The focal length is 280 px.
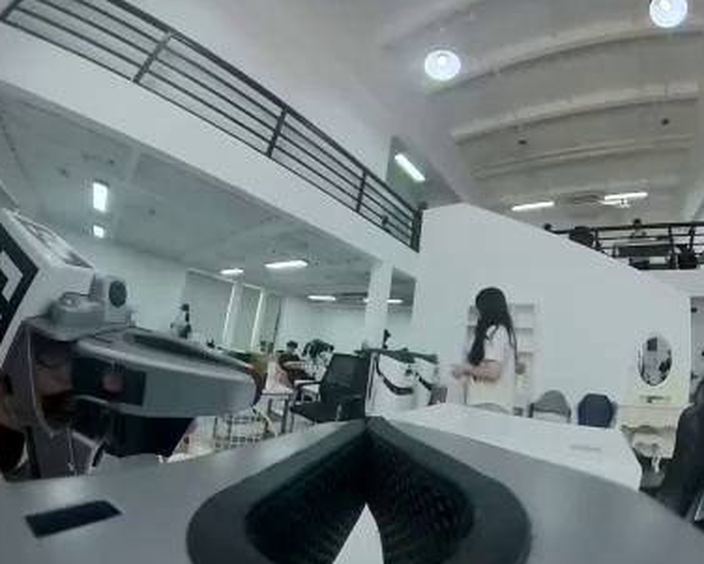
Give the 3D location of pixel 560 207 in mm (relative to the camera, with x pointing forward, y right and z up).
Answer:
(5688, 5022, 1817)

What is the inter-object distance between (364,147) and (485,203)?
393.8 cm

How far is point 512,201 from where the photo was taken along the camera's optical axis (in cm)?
609.7

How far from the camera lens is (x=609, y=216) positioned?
492.4 centimetres

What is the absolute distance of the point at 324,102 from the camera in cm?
350.5

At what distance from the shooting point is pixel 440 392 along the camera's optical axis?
11.267ft

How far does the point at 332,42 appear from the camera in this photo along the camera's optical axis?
3.447m

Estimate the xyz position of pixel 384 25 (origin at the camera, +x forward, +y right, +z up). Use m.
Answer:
(3.525, 0.470, 4.075)

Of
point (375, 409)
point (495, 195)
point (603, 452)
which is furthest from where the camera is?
point (495, 195)

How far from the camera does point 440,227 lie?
14.086 feet

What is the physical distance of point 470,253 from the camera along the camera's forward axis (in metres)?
3.878

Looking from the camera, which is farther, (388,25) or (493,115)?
(493,115)

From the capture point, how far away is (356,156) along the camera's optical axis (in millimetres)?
3907

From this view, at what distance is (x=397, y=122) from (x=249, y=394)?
5.143 meters

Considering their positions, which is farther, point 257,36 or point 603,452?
point 257,36

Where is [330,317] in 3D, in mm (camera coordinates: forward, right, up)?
(6512, -504, -829)

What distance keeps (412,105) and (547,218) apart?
4.278 meters

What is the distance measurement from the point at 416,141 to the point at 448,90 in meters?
1.187

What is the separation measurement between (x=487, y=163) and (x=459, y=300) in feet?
13.003

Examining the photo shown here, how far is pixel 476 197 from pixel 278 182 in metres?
5.056

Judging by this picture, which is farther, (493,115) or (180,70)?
(493,115)

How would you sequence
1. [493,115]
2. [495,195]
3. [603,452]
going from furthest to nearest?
[495,195]
[493,115]
[603,452]

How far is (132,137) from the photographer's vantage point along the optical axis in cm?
190.3
